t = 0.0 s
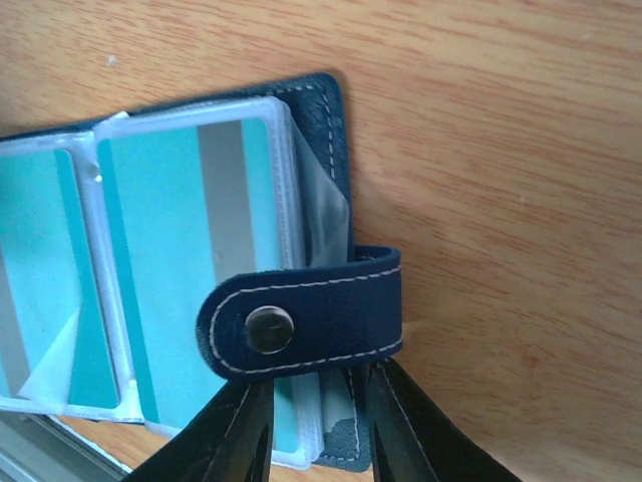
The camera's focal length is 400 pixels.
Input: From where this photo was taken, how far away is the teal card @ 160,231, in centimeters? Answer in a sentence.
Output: The camera sees the teal card @ 160,231 at a depth of 10.7cm.
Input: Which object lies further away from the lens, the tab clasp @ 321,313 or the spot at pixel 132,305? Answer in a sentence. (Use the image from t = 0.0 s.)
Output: From the camera's viewpoint, the farther of the tab clasp @ 321,313 and the spot at pixel 132,305 is the spot at pixel 132,305.
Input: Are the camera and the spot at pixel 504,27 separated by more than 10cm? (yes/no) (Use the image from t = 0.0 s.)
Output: no
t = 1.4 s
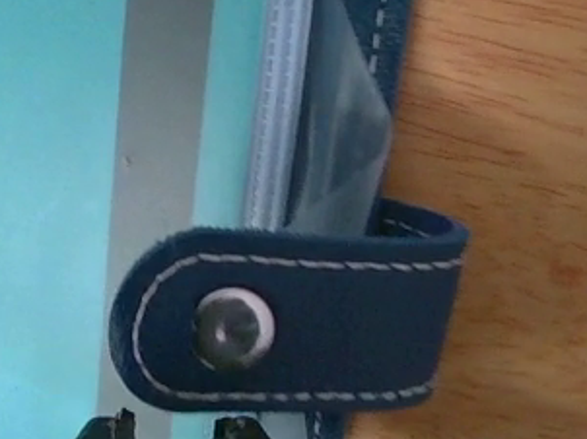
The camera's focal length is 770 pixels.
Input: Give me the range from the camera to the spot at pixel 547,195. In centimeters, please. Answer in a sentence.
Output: The depth of the spot at pixel 547,195 is 10.2cm.
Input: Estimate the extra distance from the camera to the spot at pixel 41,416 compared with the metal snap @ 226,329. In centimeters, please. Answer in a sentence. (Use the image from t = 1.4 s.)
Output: Depth-wise, the spot at pixel 41,416 exceeds the metal snap @ 226,329 by 3.8cm.
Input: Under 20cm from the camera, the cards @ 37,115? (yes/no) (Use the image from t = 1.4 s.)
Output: yes
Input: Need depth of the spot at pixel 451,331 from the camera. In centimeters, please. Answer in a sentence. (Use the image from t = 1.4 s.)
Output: The spot at pixel 451,331 sits 11.0cm from the camera.
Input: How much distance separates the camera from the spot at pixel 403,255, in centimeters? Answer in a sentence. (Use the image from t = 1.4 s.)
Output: From where the picture was taken, the spot at pixel 403,255 is about 8.6cm away.
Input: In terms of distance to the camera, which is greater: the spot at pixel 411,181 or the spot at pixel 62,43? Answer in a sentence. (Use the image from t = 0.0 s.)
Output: Of the spot at pixel 411,181 and the spot at pixel 62,43, the one farther from the camera is the spot at pixel 62,43.
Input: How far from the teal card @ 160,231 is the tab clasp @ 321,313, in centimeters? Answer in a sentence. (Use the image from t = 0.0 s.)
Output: The real-world distance between the tab clasp @ 321,313 and the teal card @ 160,231 is approximately 5.6cm.
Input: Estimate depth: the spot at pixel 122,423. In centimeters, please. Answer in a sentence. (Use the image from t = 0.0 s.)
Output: The range from the camera to the spot at pixel 122,423 is 14.6cm.
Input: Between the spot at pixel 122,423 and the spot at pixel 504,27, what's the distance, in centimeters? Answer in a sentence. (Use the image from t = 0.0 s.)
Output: In the real scene, the spot at pixel 122,423 and the spot at pixel 504,27 are separated by 17.1cm, point to point.
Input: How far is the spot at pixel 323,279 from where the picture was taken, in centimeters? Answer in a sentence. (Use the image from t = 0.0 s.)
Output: From where the picture was taken, the spot at pixel 323,279 is about 7.5cm away.
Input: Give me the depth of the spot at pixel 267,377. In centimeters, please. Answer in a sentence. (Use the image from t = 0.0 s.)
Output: The camera's distance to the spot at pixel 267,377 comes out to 7.3cm.
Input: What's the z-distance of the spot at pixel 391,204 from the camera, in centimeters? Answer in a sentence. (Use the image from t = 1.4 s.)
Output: The estimated depth of the spot at pixel 391,204 from the camera is 10.7cm.
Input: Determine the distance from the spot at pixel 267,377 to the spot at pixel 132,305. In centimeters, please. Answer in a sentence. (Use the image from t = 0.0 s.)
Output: The spot at pixel 267,377 and the spot at pixel 132,305 are 6.1cm apart.
